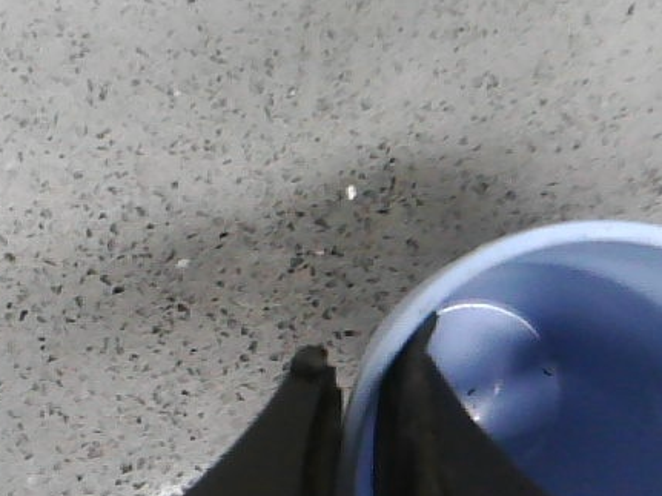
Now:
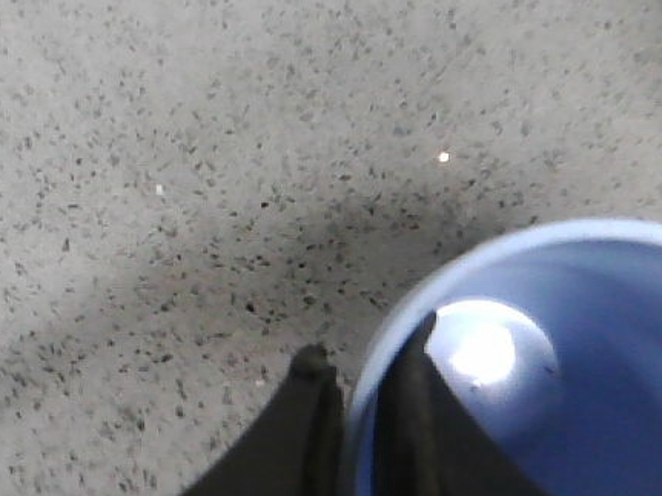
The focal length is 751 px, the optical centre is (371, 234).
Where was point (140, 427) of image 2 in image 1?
[660, 193]
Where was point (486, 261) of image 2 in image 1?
moved
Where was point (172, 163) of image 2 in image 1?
out of view
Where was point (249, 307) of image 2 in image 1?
out of view
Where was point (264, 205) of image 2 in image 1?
out of view
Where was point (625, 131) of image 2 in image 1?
out of view
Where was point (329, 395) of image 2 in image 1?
on the gripper
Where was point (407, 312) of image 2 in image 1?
moved
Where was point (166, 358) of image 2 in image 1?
out of view
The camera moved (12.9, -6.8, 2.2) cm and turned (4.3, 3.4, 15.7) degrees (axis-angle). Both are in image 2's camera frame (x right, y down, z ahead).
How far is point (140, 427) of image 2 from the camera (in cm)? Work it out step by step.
Same point in image 1: (660, 193)
Lens distortion: small
With the camera's turn undone = (660, 193) rotated by (-4.3, -3.4, -15.7) degrees = (596, 180)
Parallax in x = 596 − 140 = 456 px
Pixels from centre = 596 − 371 = 225 px
Depth = (focal length × move right − pixels from centre × move ahead) ÷ parallax = (751 × 12.9 − 225 × 2.2) ÷ 456 = (9687.9 − 495) ÷ 456 = 9192.9 ÷ 456 = 20.2 cm
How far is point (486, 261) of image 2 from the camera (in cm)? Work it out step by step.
Same point in image 1: it moved, so can't triangulate
Estimated depth ≈ 11.3 cm
